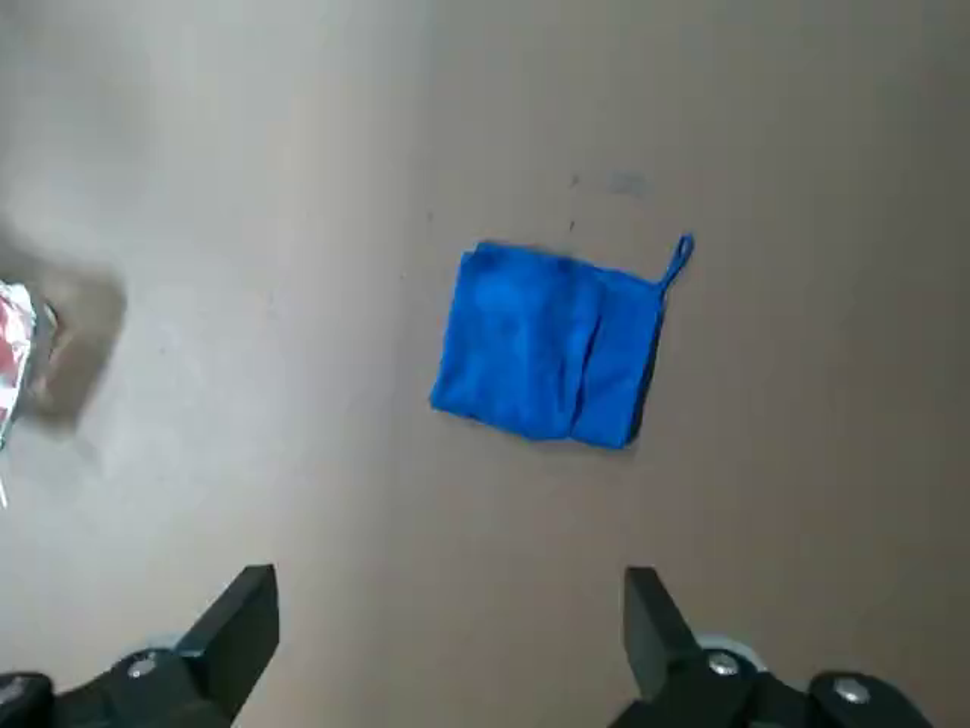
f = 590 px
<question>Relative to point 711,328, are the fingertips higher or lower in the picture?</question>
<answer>lower</answer>
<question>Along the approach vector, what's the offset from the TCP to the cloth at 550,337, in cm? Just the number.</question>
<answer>33.2</answer>
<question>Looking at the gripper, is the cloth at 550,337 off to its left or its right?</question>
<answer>right</answer>
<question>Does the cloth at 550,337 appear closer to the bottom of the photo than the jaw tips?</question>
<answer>no</answer>
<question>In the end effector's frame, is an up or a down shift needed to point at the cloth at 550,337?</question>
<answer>up</answer>
